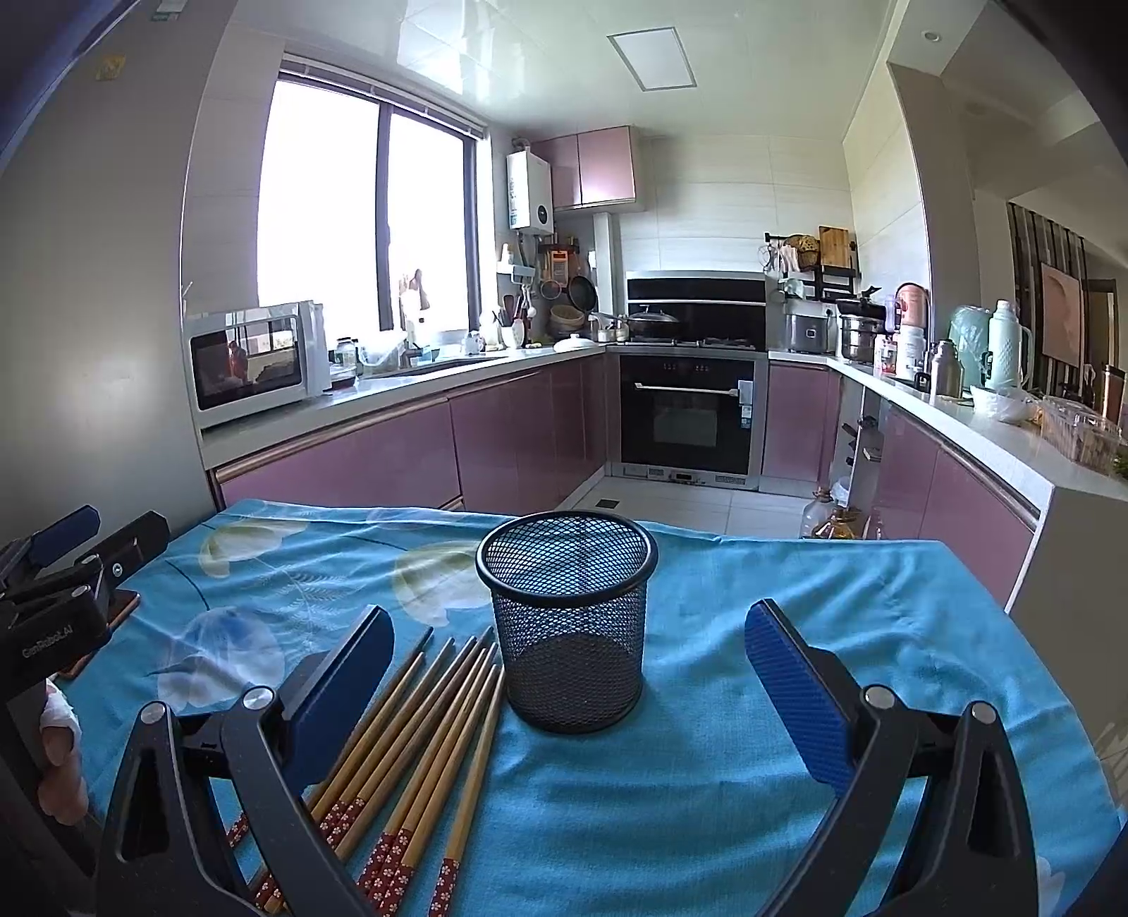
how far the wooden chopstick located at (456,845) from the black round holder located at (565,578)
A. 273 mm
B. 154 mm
B
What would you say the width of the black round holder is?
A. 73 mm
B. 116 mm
A
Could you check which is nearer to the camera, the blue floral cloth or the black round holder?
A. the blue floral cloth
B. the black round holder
A
